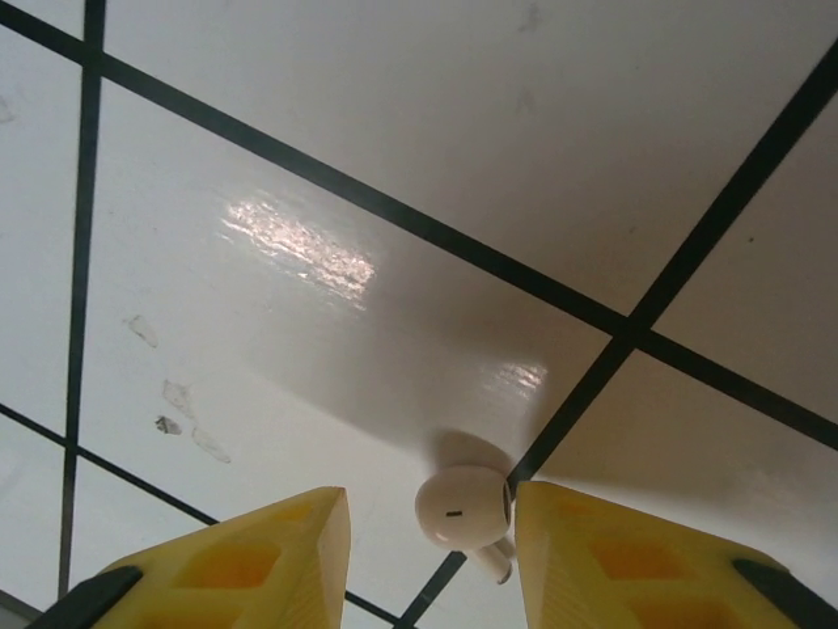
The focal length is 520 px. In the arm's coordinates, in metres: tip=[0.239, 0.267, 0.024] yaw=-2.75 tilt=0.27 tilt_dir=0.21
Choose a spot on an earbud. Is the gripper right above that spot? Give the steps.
Earbud: pixel (464, 503)
Going straight down, the gripper lands at: (441, 478)
Gap right in the image ≈ 0.005 m
Gap up in the image ≈ -0.003 m
Image right, in the arm's axes = (cos(yaw), sin(yaw)) = (cos(-2.75), sin(-2.75)) = (-0.924, -0.382)
Image up, in the arm's axes = (-sin(yaw), cos(yaw)) = (0.382, -0.924)
Move = gap right × image right + gap up × image up = 0.005 × (-0.924, -0.382) + (-0.003) × (0.382, -0.924) = (-0.006, 0.001) m
Goal = tip + move = (0.239, 0.267) + (-0.006, 0.001) = (0.233, 0.268) m
Distance to move = √((-0.006)² + 0.001²) = 0.006 m
Lined up (within 0.02 m)? 0.006 < 0.02, so yes
